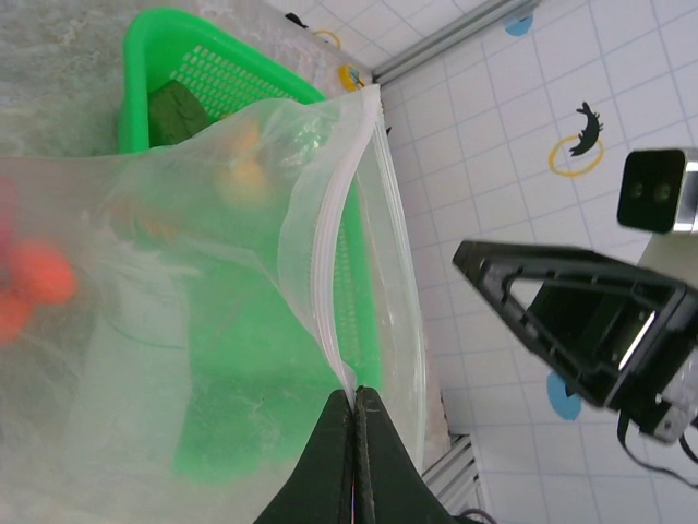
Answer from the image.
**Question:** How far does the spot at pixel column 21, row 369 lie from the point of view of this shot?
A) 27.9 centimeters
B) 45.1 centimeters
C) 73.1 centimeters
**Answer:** A) 27.9 centimeters

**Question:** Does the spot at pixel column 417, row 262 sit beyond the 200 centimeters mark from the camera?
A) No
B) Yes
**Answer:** A) No

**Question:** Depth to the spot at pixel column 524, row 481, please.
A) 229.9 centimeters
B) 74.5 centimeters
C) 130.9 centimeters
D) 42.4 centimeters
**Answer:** B) 74.5 centimeters

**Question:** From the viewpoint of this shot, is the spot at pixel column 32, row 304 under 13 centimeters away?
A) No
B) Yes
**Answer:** A) No

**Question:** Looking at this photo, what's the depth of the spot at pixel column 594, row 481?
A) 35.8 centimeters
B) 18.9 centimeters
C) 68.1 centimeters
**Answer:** C) 68.1 centimeters

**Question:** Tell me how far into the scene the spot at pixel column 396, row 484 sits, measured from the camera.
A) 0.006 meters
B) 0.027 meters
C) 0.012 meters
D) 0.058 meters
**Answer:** D) 0.058 meters

